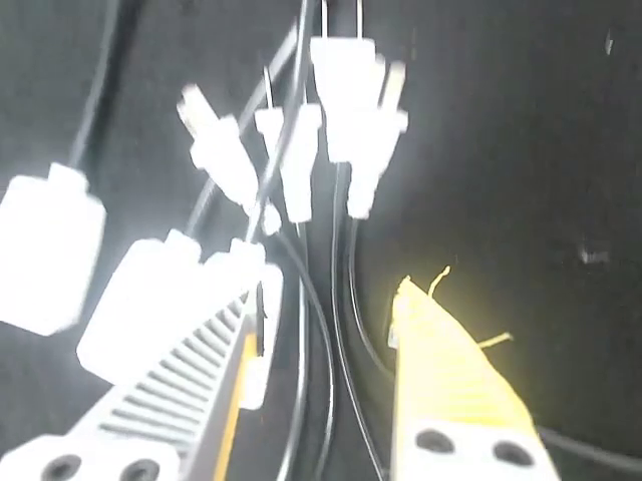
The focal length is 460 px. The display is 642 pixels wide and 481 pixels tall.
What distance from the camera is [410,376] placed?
9.2 centimetres

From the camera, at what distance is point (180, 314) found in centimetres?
16.2

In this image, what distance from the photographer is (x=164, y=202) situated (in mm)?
179

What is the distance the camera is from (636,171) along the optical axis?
17.1 cm

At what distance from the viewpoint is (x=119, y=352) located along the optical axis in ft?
0.534

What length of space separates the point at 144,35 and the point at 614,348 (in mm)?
216

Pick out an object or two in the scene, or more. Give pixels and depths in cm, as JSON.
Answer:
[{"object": "tangled plugs", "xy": [341, 81], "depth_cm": 16.3}]

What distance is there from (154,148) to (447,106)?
4.44 inches

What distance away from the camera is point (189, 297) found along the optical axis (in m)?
0.162

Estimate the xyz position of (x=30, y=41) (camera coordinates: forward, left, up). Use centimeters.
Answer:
(17.7, 10.8, 7.5)

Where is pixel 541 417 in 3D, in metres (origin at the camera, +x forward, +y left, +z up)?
(0.178, -0.090, -0.071)

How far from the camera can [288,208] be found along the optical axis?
0.170 metres

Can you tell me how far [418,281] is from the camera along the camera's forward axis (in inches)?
6.95

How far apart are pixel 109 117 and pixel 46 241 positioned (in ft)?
0.172

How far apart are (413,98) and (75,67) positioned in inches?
5.12
